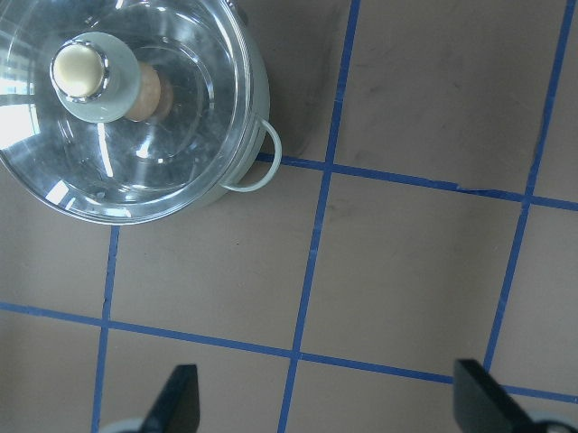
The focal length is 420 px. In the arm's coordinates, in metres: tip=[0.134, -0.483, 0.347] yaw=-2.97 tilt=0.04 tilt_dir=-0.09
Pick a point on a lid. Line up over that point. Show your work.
Lid: pixel (125, 94)
Going straight down, the gripper lands at: (313, 240)
Gap right in the picture: about -0.146 m
Gap up in the picture: about 0.142 m
Picture right, in the arm's axes = (cos(yaw), sin(yaw)) = (cos(-2.97), sin(-2.97)) = (-0.985, -0.171)
Picture up, in the arm's axes = (-sin(yaw), cos(yaw)) = (0.171, -0.985)
Move = gap right * picture right + gap up * picture up = -0.146 * (-0.985, -0.171) + 0.142 * (0.171, -0.985) = (0.168, -0.115) m
Target = tip + move = (0.134, -0.483) + (0.168, -0.115) = (0.302, -0.598) m
Length of the move = sqrt(0.168^2 + (-0.115)^2) = 0.204 m
Lined up before moving (within 0.02 m)? 0.204 >= 0.02, so no
